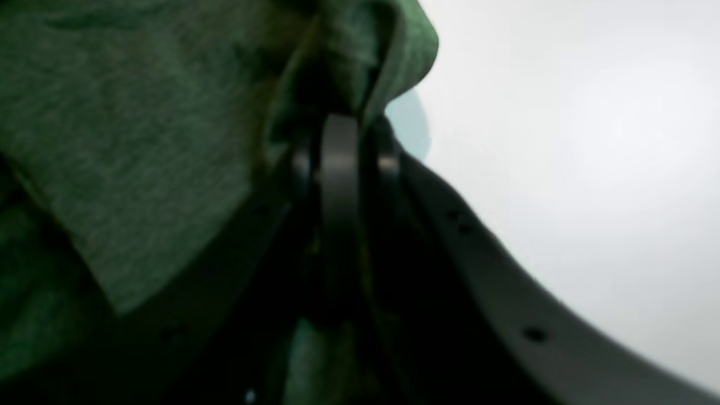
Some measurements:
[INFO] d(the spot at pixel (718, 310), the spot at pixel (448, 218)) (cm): 9
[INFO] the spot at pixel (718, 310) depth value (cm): 11
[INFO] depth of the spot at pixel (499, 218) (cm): 12
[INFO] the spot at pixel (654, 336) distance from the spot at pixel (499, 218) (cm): 5
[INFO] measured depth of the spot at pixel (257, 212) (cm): 8
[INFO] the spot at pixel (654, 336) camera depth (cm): 11
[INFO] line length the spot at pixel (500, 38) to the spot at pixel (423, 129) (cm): 4
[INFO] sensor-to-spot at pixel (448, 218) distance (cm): 8
